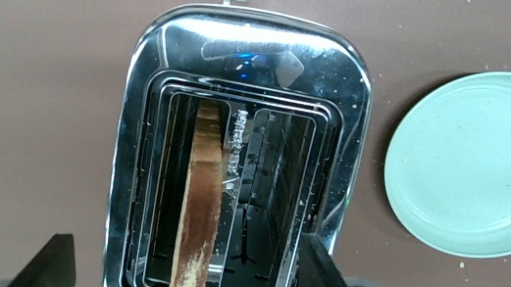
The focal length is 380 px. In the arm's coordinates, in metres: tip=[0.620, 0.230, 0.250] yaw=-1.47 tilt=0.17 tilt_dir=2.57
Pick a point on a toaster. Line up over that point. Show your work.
Toaster: pixel (233, 171)
Going straight down, the gripper lands at: (199, 202)
Error right in the picture ~ 0.016 m
Error up in the picture ~ 0.000 m
Picture right, in the arm's axes = (cos(yaw), sin(yaw)) = (cos(-1.47), sin(-1.47)) = (0.101, -0.995)
Picture up, in the arm's axes = (-sin(yaw), cos(yaw)) = (0.995, 0.101)
Move = error right * picture right + error up * picture up = 0.016 * (0.101, -0.995) + 0.000 * (0.995, 0.101) = (0.002, -0.016) m
New position = tip + move = (0.620, 0.230) + (0.002, -0.016) = (0.622, 0.214) m
Length of the move = sqrt(0.002**2 + (-0.016)**2) = 0.016 m
Lined up already (within 0.02 m)? 0.016 < 0.02, so yes
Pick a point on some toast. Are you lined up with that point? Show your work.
Toast: pixel (198, 212)
Going straight down, the gripper lands at: (199, 202)
Error right in the picture ~ 0.000 m
Error up in the picture ~ -0.004 m
Picture right, in the arm's axes = (cos(yaw), sin(yaw)) = (cos(-1.47), sin(-1.47)) = (0.101, -0.995)
Picture up, in the arm's axes = (-sin(yaw), cos(yaw)) = (0.995, 0.101)
Move = error right * picture right + error up * picture up = 0.000 * (0.101, -0.995) + (-0.004) * (0.995, 0.101) = (-0.004, 0.000) m
New position = tip + move = (0.620, 0.230) + (-0.004, 0.000) = (0.616, 0.230) m
Length of the move = sqrt((-0.004)**2 + 0.000**2) = 0.004 m
Lined up (within 0.02 m)? 0.004 < 0.02, so yes
